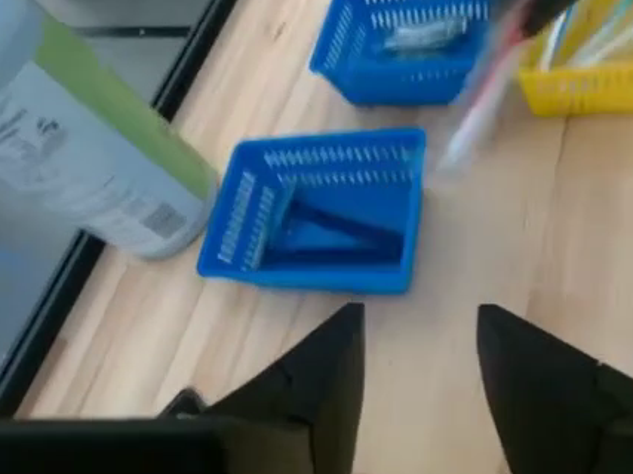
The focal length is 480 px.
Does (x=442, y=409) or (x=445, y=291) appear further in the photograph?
(x=445, y=291)

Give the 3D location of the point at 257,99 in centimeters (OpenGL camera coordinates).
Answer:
(-5.7, 13.6, -49.0)

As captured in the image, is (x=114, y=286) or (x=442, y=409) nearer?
(x=442, y=409)

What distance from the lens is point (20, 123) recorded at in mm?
307

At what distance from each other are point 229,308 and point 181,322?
0.143 feet

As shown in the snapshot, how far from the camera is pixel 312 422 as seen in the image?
6.1 centimetres

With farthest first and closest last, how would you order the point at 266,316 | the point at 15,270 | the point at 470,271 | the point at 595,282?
the point at 15,270
the point at 266,316
the point at 470,271
the point at 595,282

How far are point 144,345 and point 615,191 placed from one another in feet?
1.237

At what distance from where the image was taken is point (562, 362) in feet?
0.230

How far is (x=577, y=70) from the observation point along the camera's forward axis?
0.299m

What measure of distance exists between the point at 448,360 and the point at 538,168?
6.08 inches

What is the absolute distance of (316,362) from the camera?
0.253 ft

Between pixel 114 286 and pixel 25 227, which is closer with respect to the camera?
pixel 114 286

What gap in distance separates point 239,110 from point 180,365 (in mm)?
252

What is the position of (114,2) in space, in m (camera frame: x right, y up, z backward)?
(-1.032, 1.218, -2.652)

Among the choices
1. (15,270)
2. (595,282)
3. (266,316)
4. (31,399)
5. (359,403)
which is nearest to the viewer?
(359,403)

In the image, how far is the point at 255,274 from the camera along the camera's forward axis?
0.325m

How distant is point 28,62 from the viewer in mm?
298

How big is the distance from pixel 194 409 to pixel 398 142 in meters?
0.219

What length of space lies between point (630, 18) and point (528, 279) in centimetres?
20.7

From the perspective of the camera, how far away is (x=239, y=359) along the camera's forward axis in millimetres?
367

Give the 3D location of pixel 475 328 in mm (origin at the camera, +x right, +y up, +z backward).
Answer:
(104, -60, -303)

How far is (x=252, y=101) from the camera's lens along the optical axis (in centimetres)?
49.2
